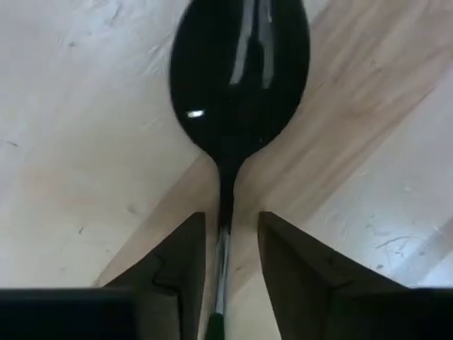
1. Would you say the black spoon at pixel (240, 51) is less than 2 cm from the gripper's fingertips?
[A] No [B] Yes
A
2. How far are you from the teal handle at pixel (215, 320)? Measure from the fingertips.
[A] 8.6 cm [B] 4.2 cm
B
